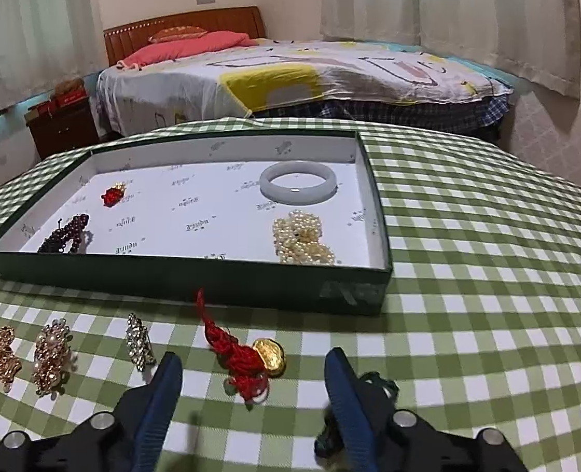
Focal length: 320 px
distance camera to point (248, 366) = 5.3 inches
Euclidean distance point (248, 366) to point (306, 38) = 103.5 inches
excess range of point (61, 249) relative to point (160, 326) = 1.6 inches
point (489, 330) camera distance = 6.1 inches
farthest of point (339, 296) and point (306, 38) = point (306, 38)
